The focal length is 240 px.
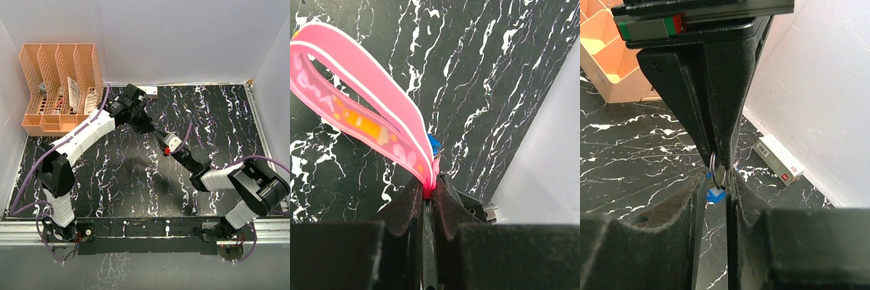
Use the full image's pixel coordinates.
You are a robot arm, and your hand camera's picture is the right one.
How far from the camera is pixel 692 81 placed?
0.383ft

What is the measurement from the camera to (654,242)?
0.045 m

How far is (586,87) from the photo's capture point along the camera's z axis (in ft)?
1.356

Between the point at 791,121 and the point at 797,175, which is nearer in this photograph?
the point at 797,175

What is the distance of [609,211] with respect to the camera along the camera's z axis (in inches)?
11.13

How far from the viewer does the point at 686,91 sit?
11.8 centimetres

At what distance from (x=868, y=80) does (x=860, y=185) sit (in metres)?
0.228

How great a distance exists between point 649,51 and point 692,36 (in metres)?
0.025

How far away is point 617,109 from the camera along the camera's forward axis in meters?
0.412

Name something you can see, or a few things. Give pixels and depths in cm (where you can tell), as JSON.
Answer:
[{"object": "thin ring", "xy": [717, 170]}, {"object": "blue key", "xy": [715, 193]}, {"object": "small white box", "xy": [778, 160], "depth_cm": 49.8}]

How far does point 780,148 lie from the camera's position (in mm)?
526

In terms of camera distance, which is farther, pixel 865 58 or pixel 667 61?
pixel 865 58

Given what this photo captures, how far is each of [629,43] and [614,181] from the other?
0.812ft

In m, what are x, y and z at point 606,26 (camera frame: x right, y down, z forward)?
(-0.231, -0.232, 0.465)

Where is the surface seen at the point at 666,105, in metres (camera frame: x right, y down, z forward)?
(-0.120, -0.079, 0.487)

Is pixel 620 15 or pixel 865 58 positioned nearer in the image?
pixel 620 15

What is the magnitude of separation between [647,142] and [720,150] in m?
0.282

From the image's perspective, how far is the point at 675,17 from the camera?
0.096m
